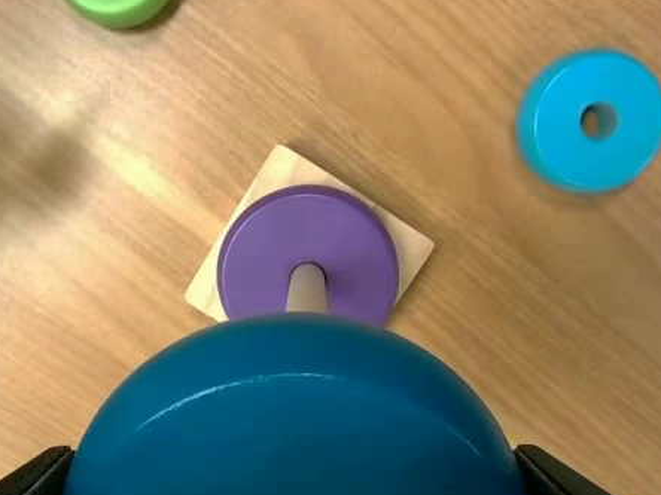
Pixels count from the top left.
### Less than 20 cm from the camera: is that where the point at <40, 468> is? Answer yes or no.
Yes

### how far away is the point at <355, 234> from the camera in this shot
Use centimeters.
23.8

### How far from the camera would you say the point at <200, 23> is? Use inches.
10.3

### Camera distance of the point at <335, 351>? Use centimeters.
7.2

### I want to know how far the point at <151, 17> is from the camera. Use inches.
9.9

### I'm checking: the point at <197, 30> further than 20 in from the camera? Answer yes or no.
No

